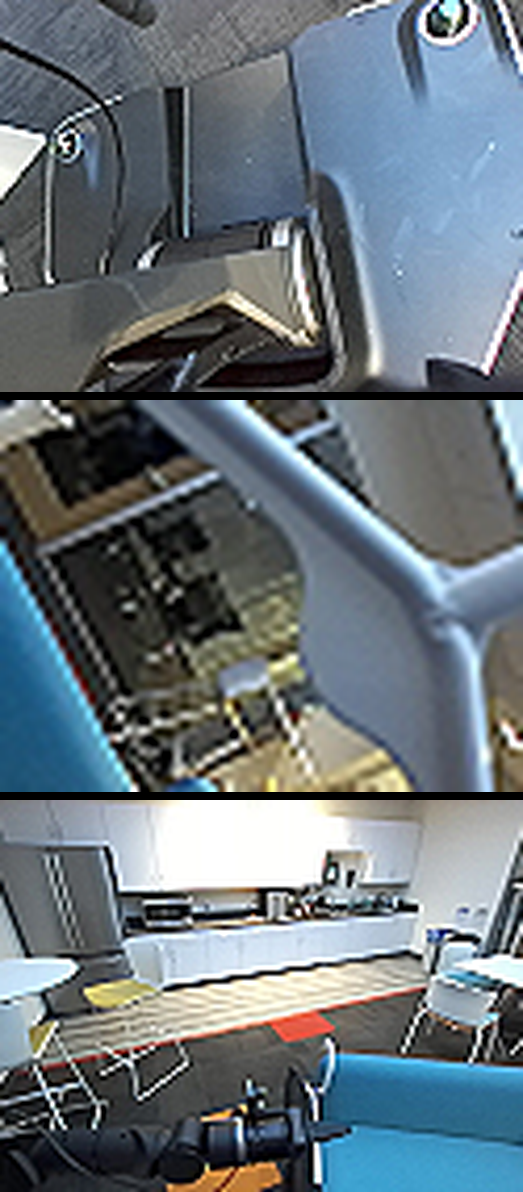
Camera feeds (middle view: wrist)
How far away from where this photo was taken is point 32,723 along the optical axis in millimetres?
1267

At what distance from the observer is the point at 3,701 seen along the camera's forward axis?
1247mm

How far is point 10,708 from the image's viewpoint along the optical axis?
49.34 inches

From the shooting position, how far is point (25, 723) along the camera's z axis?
126.3 centimetres

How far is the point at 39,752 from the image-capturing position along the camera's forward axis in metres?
1.278
